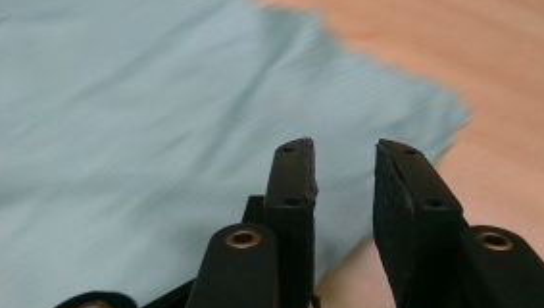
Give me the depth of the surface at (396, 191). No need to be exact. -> 8 cm
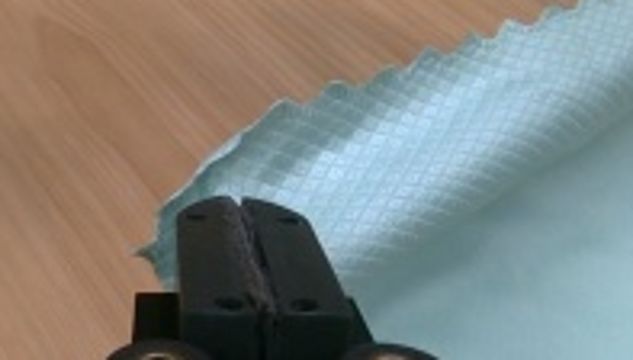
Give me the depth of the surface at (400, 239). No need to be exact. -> 18 cm
